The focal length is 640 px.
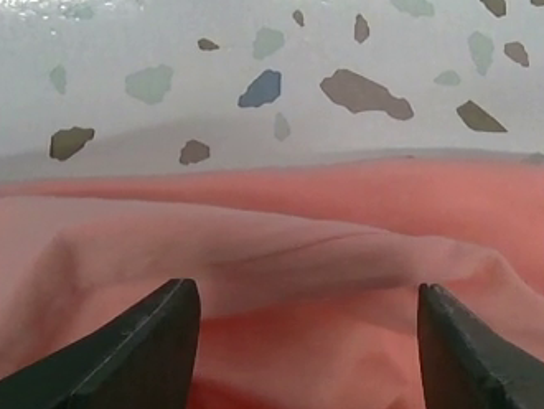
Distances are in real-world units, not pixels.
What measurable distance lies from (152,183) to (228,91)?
0.124 ft

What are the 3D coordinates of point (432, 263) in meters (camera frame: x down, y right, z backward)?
(0.018, 0.049, -0.194)

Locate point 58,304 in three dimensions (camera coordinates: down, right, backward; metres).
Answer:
(0.027, -0.058, -0.183)

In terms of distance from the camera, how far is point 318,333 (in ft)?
0.654

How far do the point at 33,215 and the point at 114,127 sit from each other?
0.038m

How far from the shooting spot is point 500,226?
0.208 meters

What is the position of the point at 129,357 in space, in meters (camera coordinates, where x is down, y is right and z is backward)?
(0.023, -0.021, -0.101)

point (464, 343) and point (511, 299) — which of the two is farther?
point (511, 299)

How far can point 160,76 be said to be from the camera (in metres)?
0.203

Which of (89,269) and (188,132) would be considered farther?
(188,132)

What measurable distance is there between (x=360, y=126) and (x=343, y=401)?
87 millimetres

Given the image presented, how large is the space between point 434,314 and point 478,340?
0.021m

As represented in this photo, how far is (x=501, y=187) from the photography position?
207 millimetres

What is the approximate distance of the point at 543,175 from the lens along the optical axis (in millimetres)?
207

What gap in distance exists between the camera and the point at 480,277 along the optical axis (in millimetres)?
195

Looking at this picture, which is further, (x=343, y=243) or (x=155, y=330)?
(x=343, y=243)

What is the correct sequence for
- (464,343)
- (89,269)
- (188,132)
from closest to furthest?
(464,343) → (89,269) → (188,132)

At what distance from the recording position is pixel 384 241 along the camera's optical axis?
0.192 meters

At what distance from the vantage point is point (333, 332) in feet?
0.658

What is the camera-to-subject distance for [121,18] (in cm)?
19.9

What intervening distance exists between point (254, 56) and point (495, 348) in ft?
0.429

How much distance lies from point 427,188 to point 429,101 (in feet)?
0.094

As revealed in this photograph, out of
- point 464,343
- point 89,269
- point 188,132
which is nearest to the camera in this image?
point 464,343
